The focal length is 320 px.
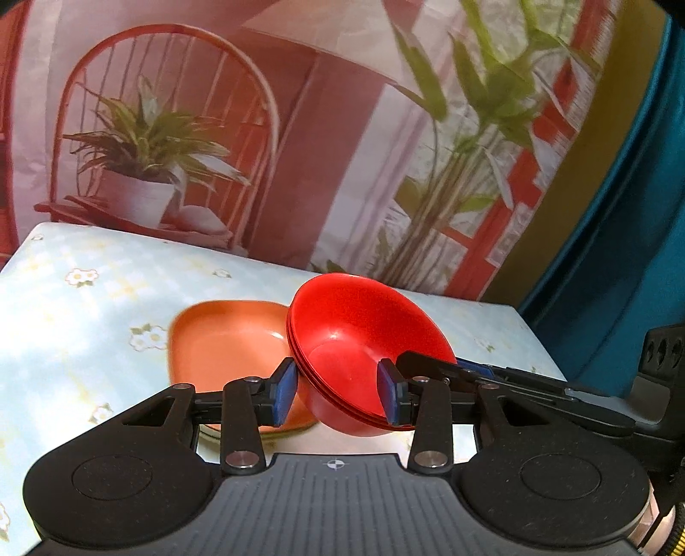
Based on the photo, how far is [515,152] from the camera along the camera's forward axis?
481mm

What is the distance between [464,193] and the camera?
1.710ft

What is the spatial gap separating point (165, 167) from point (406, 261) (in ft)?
1.486

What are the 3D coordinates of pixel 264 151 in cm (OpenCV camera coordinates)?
(-10.7, -20.5, 44.2)

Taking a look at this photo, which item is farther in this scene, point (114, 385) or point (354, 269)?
point (354, 269)

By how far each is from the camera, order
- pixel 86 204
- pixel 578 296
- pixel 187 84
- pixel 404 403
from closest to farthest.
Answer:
pixel 404 403 → pixel 187 84 → pixel 86 204 → pixel 578 296

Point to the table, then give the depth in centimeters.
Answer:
(86, 308), 26.0 centimeters

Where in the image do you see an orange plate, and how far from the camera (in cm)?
[223, 337], 29.1 cm

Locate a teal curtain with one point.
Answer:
(620, 213)

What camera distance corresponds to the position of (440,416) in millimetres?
78

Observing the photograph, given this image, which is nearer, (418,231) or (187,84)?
(187,84)

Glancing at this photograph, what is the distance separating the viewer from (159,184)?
434 mm

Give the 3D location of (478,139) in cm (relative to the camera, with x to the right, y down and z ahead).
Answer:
(24.1, -25.2, 46.4)

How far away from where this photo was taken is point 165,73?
1.109 feet

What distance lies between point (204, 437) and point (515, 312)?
703 mm

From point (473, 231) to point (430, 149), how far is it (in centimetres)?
18.7

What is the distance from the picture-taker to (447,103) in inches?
16.78

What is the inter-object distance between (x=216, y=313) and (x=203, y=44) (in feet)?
1.233

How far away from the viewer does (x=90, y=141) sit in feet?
1.195

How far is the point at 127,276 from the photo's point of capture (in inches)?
12.77
